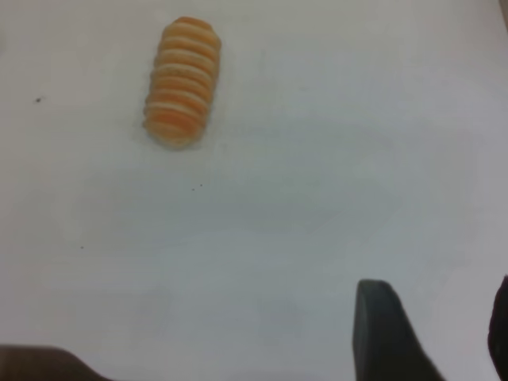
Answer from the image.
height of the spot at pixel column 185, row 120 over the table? 0.035 m.
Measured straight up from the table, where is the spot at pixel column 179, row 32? 0.035 m.
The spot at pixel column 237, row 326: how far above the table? 0.000 m.
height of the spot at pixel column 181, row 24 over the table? 0.034 m.
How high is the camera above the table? 0.410 m.
